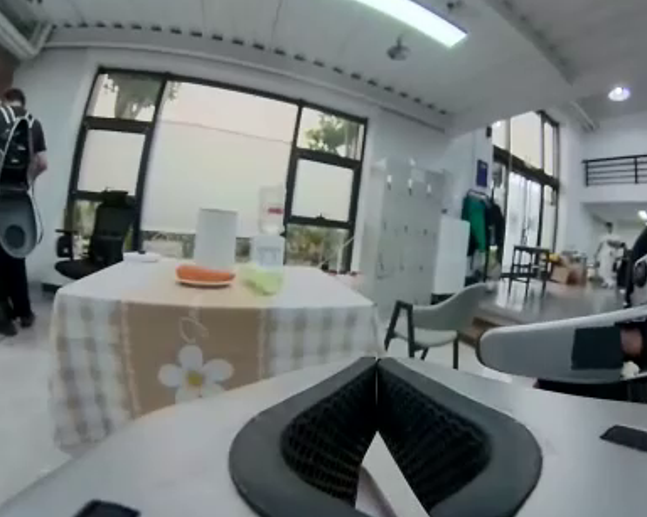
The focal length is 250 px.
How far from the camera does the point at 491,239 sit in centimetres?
322.5

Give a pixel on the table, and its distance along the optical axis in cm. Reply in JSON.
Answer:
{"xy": [147, 344], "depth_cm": 52.5}

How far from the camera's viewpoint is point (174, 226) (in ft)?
9.174

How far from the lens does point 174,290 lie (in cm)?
62.9

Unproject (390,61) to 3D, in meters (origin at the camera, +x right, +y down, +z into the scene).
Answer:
(0.660, -2.165, 2.245)

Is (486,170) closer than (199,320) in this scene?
No

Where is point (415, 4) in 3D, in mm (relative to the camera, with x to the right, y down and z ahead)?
(514, -1614, 1084)

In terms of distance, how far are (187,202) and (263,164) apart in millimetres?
994

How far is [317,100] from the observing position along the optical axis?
288.2 centimetres

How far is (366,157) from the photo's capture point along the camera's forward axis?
3099 mm

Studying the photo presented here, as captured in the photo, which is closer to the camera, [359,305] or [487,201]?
[359,305]

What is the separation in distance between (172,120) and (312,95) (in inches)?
67.21

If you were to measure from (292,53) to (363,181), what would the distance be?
177.6 cm

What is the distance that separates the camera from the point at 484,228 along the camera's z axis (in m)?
3.147

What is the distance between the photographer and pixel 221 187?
9.466ft

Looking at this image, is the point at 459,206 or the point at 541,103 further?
the point at 459,206

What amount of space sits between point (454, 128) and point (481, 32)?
169.7 centimetres

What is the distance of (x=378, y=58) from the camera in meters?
2.221
